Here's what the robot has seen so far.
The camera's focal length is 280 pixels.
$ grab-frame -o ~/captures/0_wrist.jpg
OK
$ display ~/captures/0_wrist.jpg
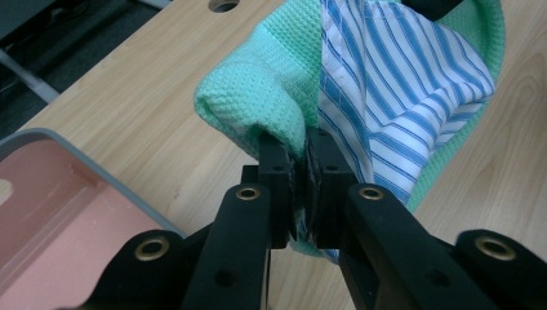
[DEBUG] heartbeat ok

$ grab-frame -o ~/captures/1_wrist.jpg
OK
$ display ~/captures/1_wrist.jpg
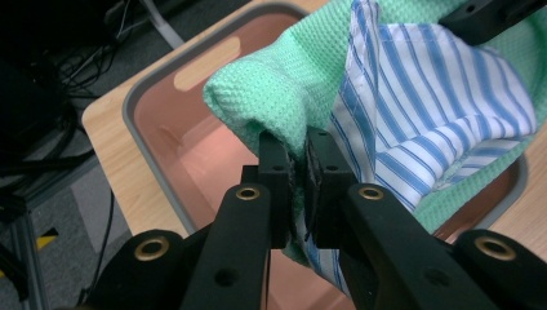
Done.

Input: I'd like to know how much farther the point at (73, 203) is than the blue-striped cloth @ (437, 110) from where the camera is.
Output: The difference in camera distance, the point at (73, 203) minus the blue-striped cloth @ (437, 110), is 101.8 cm.
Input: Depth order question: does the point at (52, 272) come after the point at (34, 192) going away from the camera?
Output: No.
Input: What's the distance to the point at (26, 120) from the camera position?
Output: The scene depth at the point at (26, 120) is 118.8 cm.
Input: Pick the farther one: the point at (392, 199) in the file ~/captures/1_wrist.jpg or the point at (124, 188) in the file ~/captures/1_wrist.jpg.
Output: For the point at (392, 199) in the file ~/captures/1_wrist.jpg versus the point at (124, 188) in the file ~/captures/1_wrist.jpg, the deeper object is the point at (124, 188) in the file ~/captures/1_wrist.jpg.
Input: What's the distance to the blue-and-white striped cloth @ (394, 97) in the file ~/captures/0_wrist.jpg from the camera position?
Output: The camera sees the blue-and-white striped cloth @ (394, 97) in the file ~/captures/0_wrist.jpg at a depth of 12.0 cm.
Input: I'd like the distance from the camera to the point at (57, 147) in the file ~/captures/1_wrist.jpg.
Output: Along the camera's viewing axis, the point at (57, 147) in the file ~/captures/1_wrist.jpg is 124.4 cm out.
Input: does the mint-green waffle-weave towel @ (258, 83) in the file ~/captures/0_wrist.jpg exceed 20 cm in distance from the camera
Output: No.
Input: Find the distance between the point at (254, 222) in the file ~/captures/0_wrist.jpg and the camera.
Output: Measured from the camera, the point at (254, 222) in the file ~/captures/0_wrist.jpg is 6.4 cm away.
